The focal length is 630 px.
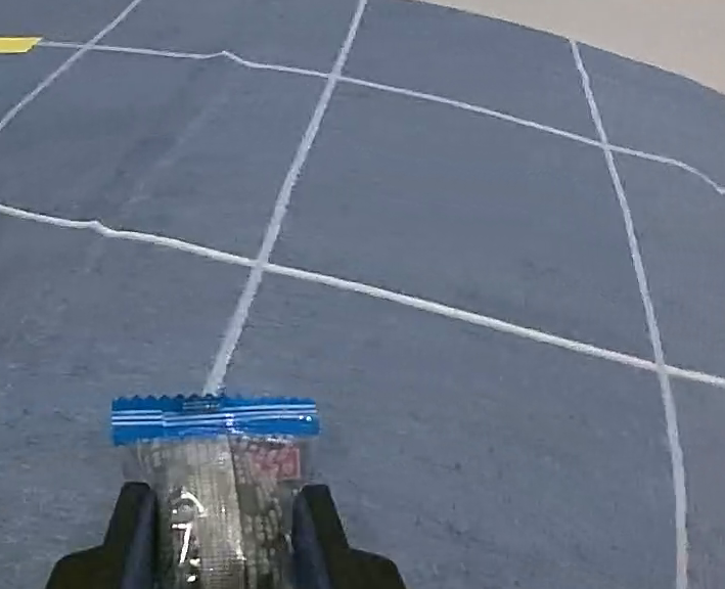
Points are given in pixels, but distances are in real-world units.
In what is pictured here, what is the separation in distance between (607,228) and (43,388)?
194 millimetres

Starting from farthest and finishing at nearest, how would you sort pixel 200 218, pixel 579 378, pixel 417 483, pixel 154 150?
1. pixel 154 150
2. pixel 200 218
3. pixel 579 378
4. pixel 417 483

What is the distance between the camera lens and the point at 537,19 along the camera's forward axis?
0.35 metres

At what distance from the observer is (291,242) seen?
0.617ft

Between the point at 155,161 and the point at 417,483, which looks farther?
the point at 155,161

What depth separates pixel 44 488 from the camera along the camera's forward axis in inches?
4.76

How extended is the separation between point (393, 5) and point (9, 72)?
0.21 metres

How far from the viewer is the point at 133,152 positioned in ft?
0.69

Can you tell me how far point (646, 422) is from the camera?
0.16 metres

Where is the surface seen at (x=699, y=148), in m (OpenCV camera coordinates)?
(0.177, -0.075, 0.284)

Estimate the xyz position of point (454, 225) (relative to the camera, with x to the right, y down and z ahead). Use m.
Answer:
(0.031, -0.023, 0.206)

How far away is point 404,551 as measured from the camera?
0.416 feet

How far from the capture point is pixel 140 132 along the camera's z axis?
220 millimetres

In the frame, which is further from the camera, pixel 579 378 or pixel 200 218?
pixel 200 218

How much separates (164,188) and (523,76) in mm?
194

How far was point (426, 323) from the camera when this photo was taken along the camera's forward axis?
17.4cm

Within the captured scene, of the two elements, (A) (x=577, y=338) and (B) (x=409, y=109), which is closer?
(A) (x=577, y=338)

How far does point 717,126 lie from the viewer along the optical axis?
0.31 meters

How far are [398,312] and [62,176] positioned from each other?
123 mm

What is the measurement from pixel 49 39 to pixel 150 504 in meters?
0.27

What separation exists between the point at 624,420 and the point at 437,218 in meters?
0.09

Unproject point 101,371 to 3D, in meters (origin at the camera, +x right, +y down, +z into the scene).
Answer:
(-0.064, 0.019, 0.145)

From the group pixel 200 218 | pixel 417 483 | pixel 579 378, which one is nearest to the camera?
pixel 417 483
